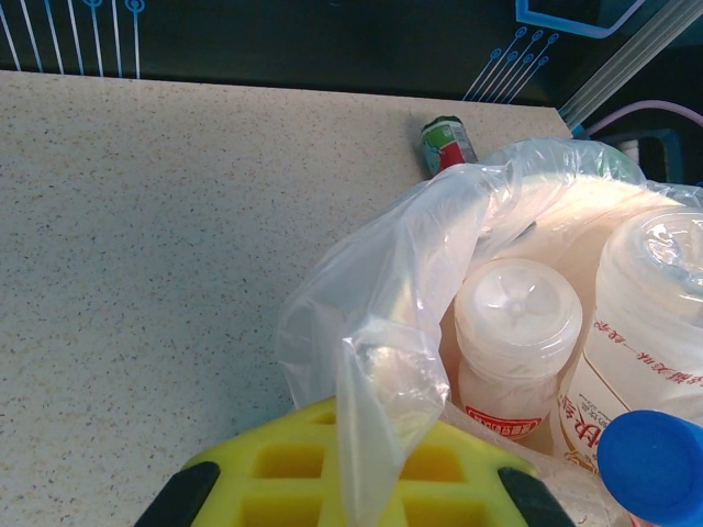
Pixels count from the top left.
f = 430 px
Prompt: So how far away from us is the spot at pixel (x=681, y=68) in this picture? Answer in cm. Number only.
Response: 69.5

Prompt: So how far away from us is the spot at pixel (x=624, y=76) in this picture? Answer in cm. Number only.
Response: 75.6

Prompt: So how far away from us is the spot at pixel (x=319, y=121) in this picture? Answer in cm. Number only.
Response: 56.1

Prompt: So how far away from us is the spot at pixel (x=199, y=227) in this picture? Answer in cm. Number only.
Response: 42.6

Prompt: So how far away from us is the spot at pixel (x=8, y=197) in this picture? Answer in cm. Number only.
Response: 37.1

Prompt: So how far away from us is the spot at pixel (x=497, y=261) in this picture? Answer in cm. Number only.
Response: 15.7

